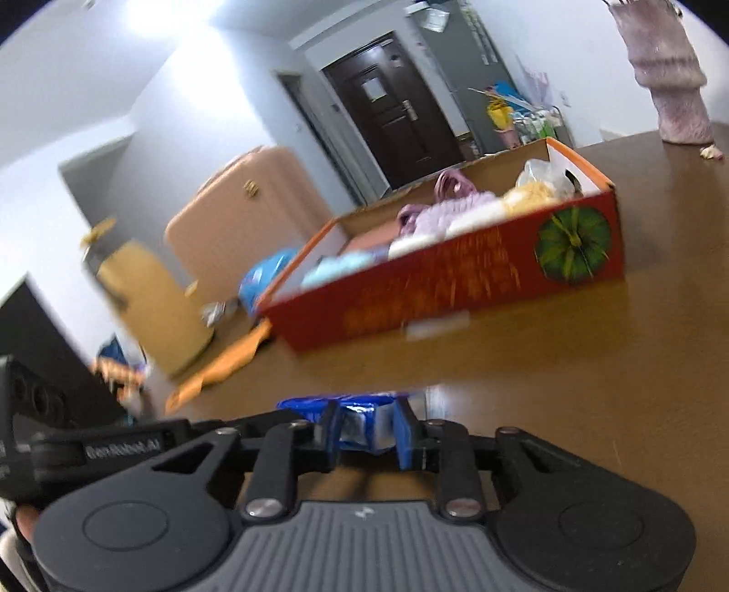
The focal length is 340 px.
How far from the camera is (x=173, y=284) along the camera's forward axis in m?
0.54

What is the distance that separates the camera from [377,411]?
0.14 meters

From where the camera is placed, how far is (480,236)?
0.20 metres

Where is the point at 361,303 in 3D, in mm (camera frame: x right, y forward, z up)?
(-3, 270, 20)

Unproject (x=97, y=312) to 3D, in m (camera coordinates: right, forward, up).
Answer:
(-2.117, 2.061, 0.132)

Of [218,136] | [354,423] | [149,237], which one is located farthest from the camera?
[149,237]

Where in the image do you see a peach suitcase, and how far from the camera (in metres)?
(246,205), 0.520 metres

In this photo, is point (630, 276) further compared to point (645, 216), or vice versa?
point (645, 216)

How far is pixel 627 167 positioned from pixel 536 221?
11.63 inches

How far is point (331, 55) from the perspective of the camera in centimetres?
340.5

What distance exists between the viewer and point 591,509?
48 mm

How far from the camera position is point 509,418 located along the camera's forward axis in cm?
16.6

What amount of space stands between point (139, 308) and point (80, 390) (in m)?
0.17

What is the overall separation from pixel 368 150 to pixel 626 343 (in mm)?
4734

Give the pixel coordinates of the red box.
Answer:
[455, 277]

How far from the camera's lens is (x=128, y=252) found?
0.47 meters

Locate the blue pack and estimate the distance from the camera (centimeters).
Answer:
(360, 417), 13.7 centimeters

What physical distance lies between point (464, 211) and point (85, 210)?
196.02 inches

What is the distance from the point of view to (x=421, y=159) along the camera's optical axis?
13.507ft

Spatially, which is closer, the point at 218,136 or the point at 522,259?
the point at 522,259
